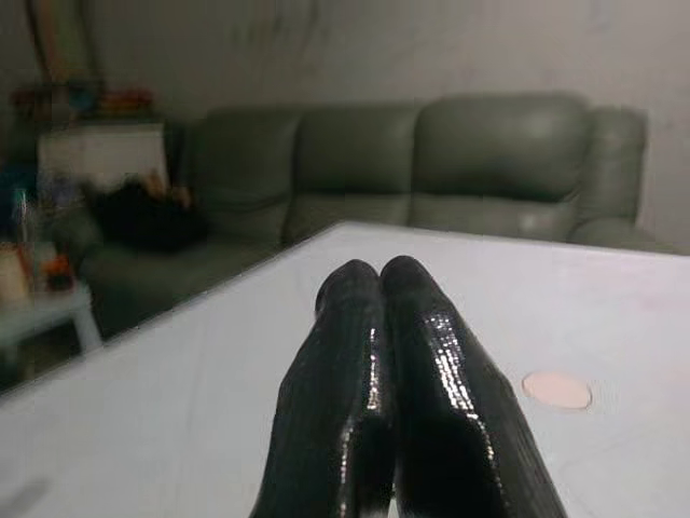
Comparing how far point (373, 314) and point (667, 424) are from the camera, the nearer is point (373, 314).
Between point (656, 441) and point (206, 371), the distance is 329 mm.
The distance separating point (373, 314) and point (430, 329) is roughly 10 mm.
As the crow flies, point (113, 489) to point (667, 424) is 356 mm.
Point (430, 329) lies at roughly 69 mm from the camera.
